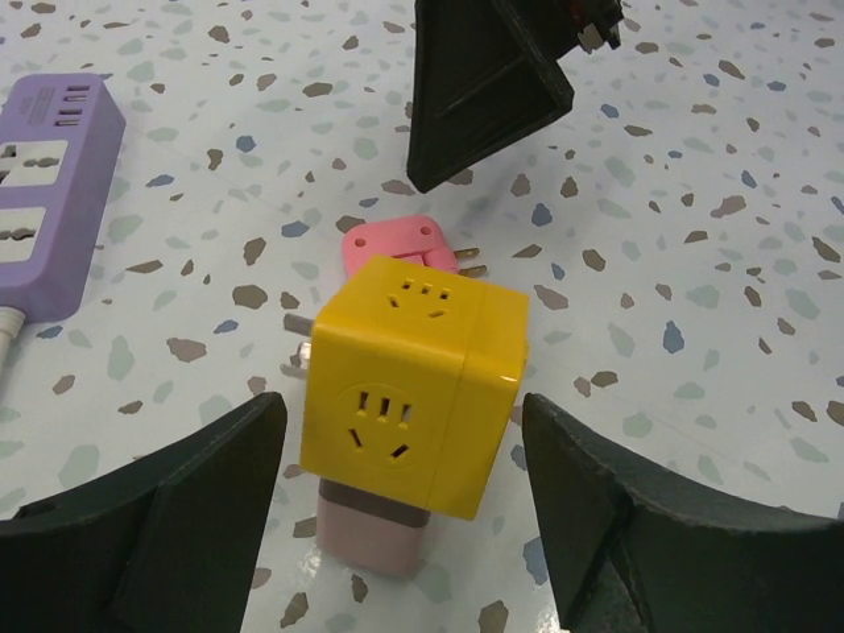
- Does the gripper's pointing line miss the yellow adapter by more than 1.3 cm?
= Yes
- Starting from the yellow adapter, which way in the image do you go to reach the pink plug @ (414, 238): up or down?
= up
- Does the yellow adapter lie closer to the camera than the pink plug, or farther from it?
= closer
